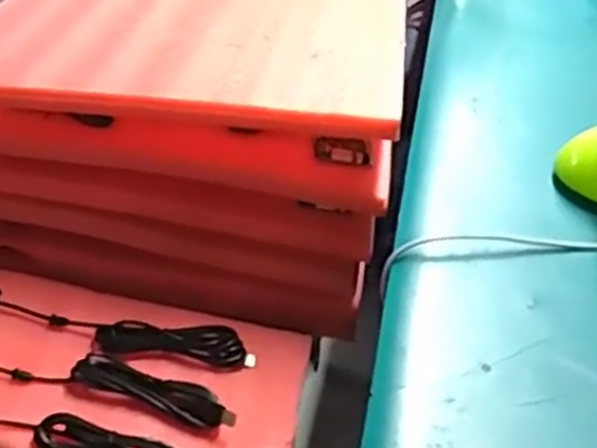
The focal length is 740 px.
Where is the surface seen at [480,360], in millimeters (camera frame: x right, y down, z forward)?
(102, 76, 454)

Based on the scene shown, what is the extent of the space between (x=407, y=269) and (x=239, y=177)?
281 millimetres

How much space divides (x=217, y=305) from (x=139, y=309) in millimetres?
88

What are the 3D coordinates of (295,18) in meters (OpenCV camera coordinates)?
(-0.003, -0.237, 0.843)

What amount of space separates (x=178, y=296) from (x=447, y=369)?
437 mm

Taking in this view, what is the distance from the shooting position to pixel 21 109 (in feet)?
2.355

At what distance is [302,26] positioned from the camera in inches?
32.35

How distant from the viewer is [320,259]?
795 mm

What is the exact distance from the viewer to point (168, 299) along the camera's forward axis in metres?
0.829

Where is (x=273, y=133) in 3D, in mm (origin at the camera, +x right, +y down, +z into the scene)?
(-25, -90, 730)

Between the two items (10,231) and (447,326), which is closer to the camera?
(447,326)

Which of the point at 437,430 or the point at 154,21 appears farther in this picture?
the point at 154,21

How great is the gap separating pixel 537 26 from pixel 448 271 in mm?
453

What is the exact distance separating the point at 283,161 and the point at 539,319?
0.327m

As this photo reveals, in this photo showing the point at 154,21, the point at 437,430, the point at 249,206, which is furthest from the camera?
the point at 154,21

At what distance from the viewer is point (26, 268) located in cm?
83.6

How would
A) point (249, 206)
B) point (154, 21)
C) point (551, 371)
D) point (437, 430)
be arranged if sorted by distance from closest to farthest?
point (437, 430) → point (551, 371) → point (249, 206) → point (154, 21)

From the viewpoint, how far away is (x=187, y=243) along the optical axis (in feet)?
2.595

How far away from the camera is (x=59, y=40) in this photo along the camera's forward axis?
2.687ft

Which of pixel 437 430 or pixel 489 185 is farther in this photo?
pixel 489 185

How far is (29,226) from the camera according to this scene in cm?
80.9

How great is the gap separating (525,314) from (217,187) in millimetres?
360

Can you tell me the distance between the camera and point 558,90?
2.785ft
